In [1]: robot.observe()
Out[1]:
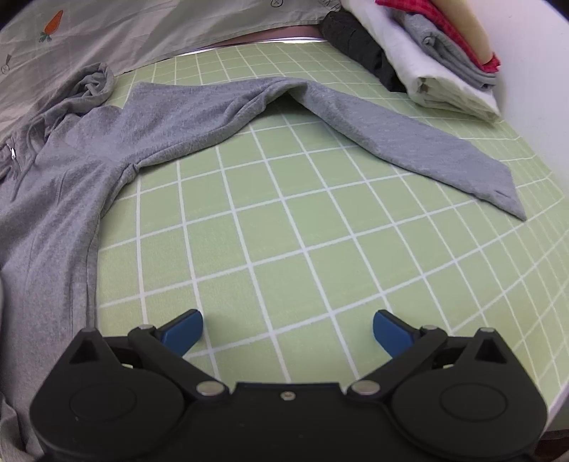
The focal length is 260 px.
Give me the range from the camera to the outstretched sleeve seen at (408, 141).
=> The camera is 24.5cm from the outstretched sleeve seen at (408, 141).
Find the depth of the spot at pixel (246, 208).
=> It's 19.0cm away.
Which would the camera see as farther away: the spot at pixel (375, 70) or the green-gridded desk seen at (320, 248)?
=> That's the spot at pixel (375, 70).
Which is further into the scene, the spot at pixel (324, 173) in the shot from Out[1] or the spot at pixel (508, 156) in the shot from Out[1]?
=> The spot at pixel (508, 156) in the shot from Out[1] is more distant.
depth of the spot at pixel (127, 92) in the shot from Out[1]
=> 29.4cm, roughly.
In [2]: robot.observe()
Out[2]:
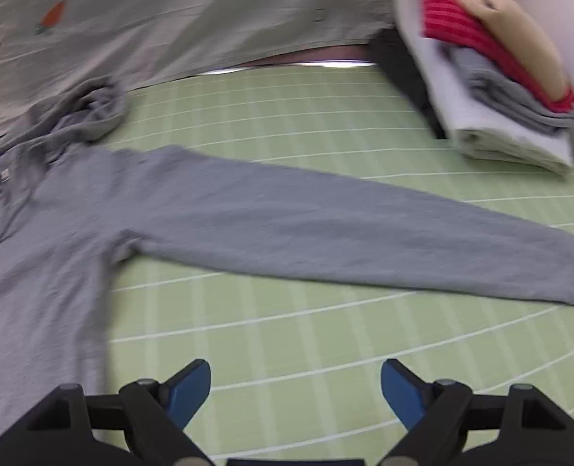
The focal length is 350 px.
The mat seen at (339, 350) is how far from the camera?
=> I'd say 24.0cm.
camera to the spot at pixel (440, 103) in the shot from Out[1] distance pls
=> The spot at pixel (440, 103) in the shot from Out[1] sits about 30.3cm away.
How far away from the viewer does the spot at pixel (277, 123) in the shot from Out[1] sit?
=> 24.7cm from the camera.
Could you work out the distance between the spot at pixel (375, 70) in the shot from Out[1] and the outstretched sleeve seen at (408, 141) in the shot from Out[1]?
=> Straight line: 18.8cm.
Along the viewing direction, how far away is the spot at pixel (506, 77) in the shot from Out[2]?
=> It's roughly 33.6cm from the lens.
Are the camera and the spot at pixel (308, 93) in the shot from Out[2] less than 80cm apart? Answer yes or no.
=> yes
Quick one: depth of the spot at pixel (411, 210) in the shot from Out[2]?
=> The depth is 32.7cm.
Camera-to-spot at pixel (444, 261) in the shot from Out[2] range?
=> It's about 28.9cm away.
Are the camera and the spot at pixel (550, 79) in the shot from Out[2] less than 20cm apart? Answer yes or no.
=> no
